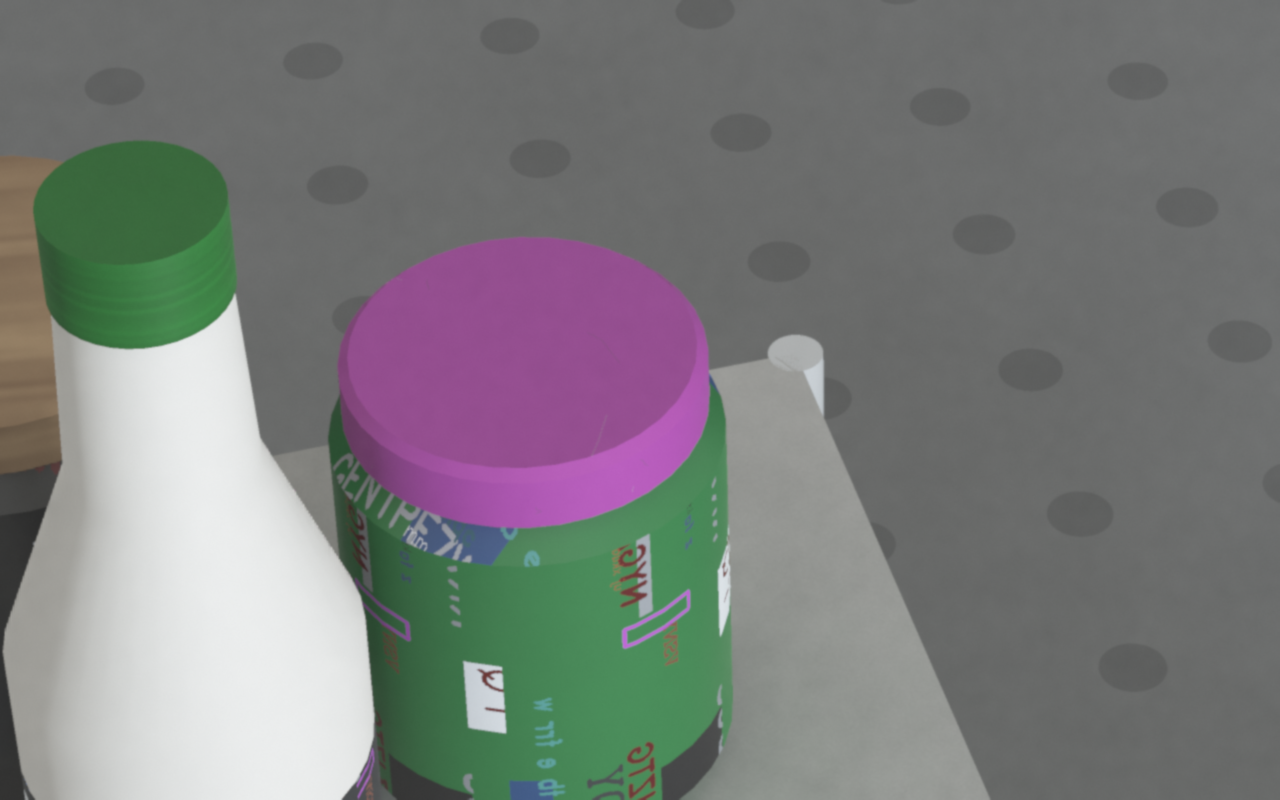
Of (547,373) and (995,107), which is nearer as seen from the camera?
(547,373)

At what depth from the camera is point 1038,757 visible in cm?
131.7

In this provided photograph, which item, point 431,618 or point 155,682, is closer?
point 155,682

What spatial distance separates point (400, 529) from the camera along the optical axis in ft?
3.11

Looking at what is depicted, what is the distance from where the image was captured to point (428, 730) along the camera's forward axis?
3.212ft

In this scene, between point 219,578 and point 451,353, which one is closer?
point 219,578

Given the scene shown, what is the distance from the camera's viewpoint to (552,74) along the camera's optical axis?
1.53 metres

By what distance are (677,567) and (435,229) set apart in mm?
533

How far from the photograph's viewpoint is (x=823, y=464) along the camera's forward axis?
3.539 ft

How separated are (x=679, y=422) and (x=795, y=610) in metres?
0.11

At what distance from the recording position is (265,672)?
0.82 metres

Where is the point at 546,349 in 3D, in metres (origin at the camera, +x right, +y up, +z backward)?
(-0.017, 0.009, -0.956)

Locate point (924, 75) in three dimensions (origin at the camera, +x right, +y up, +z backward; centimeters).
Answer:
(8.5, 9.7, -152.9)

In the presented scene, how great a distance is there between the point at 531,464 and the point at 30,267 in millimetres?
101

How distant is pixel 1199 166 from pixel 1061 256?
5.8cm

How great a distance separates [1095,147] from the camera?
150.1 cm

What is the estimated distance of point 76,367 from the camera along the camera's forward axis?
2.608 ft
